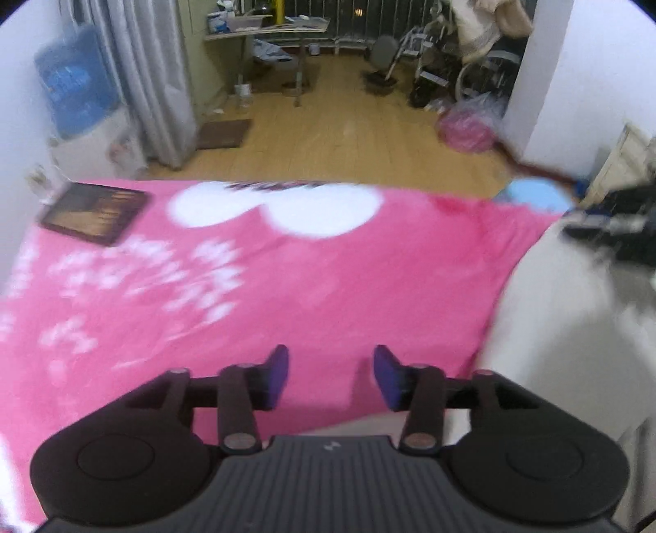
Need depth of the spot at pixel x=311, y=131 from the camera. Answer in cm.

126.2

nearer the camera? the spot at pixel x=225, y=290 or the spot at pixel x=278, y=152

spot at pixel x=225, y=290

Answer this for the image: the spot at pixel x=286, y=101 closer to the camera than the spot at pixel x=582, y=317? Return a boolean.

false

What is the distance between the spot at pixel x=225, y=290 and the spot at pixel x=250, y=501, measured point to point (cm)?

19.8

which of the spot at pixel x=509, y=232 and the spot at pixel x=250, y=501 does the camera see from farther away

spot at pixel x=509, y=232

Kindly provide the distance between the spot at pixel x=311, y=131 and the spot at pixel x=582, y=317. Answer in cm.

130.4

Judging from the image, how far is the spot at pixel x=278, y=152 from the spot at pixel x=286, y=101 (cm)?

52.9

